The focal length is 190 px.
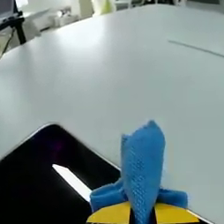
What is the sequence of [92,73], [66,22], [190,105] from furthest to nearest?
[66,22]
[92,73]
[190,105]

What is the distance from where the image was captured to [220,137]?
0.553 feet

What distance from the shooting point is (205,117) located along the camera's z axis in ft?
0.639

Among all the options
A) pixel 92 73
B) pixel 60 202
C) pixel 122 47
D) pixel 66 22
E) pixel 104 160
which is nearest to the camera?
pixel 60 202

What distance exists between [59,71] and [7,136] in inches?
6.64

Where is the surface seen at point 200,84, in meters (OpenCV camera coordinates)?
(0.128, -0.042, 0.249)

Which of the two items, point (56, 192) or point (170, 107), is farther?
point (170, 107)

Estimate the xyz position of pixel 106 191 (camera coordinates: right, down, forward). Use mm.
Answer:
(-5, 56, 124)

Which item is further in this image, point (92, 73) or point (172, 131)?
point (92, 73)

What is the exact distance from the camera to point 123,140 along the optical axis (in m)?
0.135

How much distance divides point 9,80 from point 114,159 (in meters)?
0.313

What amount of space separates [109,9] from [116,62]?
3.674 meters

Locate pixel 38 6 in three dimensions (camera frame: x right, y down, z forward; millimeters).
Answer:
(-1871, -2583, 3814)

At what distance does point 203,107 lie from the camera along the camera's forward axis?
208 mm

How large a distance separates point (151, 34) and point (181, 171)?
0.397 meters

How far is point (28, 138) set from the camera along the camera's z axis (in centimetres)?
20.3

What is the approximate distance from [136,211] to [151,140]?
0.050m

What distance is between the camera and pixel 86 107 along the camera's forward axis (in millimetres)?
238

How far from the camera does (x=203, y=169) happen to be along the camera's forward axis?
14.5 centimetres

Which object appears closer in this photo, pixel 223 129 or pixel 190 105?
pixel 223 129

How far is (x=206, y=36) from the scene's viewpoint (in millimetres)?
426

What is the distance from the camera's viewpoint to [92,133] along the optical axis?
0.200 m
